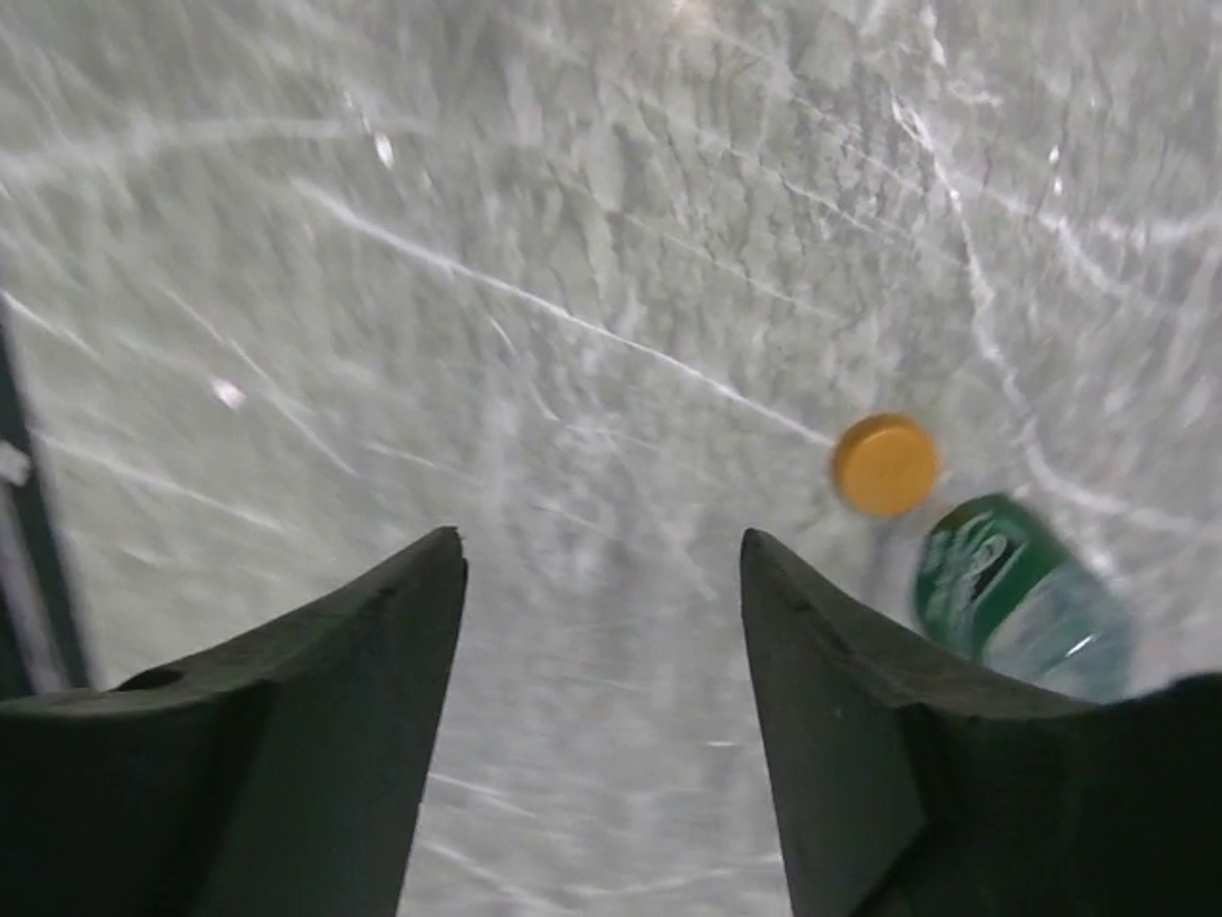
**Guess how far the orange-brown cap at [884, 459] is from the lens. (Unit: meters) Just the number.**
0.295

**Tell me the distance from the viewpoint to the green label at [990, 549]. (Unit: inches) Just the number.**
9.9

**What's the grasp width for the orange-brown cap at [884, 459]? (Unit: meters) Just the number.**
0.042

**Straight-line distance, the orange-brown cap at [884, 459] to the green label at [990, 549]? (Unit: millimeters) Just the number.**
57

